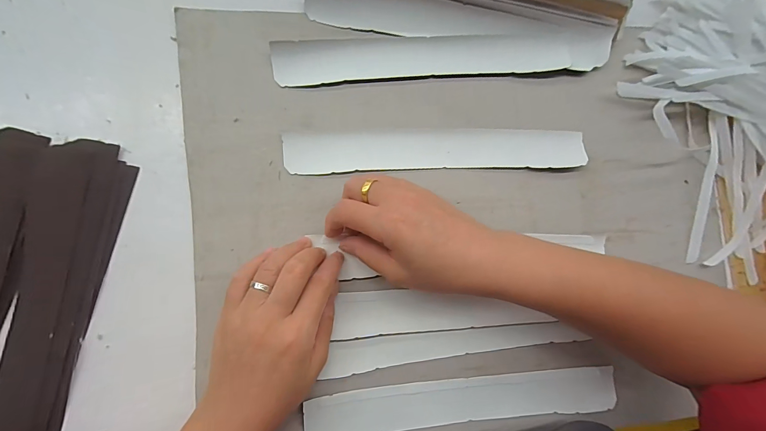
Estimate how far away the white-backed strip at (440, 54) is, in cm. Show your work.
Edges: (271, 65), (611, 45)
Actual size ~ 29.4 cm
Size in the image = sqrt((611 - 271)**2 + (65 - 45)**2) = 341 px
Focal length ~ 330 px
Depth = focal length * actual size / size in the image = 330 * 29.4 / 341 = 28.5 cm
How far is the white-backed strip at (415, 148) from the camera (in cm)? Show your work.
Edges: (283, 154), (584, 146)
Actual size ~ 26.0 cm
Size in the image = sqrt((584 - 283)**2 + (154 - 146)**2) = 301 px
Depth = focal length * actual size / size in the image = 330 * 26.0 / 301 = 28.5 cm
